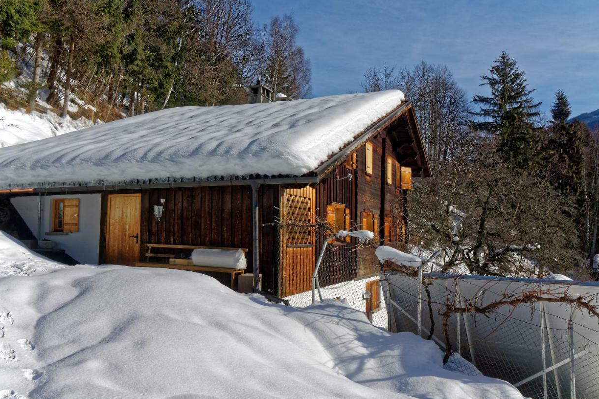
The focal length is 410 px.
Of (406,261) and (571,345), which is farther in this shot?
(406,261)

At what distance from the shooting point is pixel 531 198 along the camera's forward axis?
15.1m

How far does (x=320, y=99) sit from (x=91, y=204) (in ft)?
21.9

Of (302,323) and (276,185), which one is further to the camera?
(276,185)

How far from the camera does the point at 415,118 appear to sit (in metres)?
13.5

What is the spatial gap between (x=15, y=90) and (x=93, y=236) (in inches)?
524

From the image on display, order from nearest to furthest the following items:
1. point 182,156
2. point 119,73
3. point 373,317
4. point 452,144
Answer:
point 182,156 → point 373,317 → point 119,73 → point 452,144

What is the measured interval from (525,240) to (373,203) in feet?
14.3

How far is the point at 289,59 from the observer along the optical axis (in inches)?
1266

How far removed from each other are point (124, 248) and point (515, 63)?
31.9 metres

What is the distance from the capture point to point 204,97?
1042 inches

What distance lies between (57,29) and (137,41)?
460 cm

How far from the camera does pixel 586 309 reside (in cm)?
452

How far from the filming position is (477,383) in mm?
4167

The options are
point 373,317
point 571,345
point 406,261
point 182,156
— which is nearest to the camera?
point 571,345

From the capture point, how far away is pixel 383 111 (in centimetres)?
1062

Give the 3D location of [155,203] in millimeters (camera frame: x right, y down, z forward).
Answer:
(-3056, 78, 8793)

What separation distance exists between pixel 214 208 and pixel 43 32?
1559cm

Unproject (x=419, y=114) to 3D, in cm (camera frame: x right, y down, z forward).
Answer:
(953, -678, 3295)

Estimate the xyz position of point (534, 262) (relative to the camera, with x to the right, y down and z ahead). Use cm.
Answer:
(974, 263, 1725)

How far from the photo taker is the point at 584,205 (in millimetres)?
25992

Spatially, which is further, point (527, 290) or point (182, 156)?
point (182, 156)

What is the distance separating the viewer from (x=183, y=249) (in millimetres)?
8466
